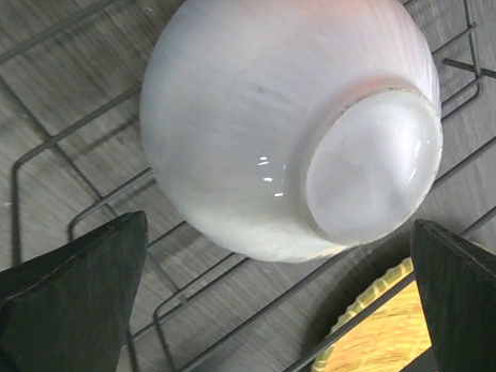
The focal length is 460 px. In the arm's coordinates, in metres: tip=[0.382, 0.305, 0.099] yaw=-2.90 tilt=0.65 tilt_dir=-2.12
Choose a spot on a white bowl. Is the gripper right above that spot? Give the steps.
White bowl: pixel (288, 116)
Spot straight below the gripper: (274, 224)
Offset right in the image: about 0.002 m
Offset up in the image: about 0.037 m
Image right, in the arm's axes = (cos(yaw), sin(yaw)) = (cos(-2.90), sin(-2.90)) = (-0.971, -0.239)
Image up, in the arm's axes = (-sin(yaw), cos(yaw)) = (0.239, -0.971)
Move = offset right * image right + offset up * image up = 0.002 * (-0.971, -0.239) + 0.037 * (0.239, -0.971) = (0.007, -0.036) m
Goal = tip + move = (0.382, 0.305) + (0.007, -0.036) = (0.389, 0.269) m
Distance to move = sqrt(0.007^2 + (-0.036)^2) = 0.037 m
Lined up (within 0.02 m)? 0.037 >= 0.02, so no
